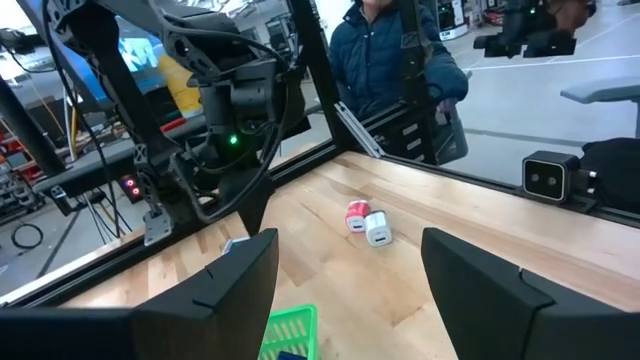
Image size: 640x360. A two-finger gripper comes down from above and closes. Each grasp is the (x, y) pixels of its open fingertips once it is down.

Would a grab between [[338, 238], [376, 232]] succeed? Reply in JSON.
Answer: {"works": false, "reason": "finger_hits_object"}

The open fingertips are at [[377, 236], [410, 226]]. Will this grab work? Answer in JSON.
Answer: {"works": false, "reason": "finger_hits_object"}

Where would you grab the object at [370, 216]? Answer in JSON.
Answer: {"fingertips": [[360, 237], [399, 227]]}

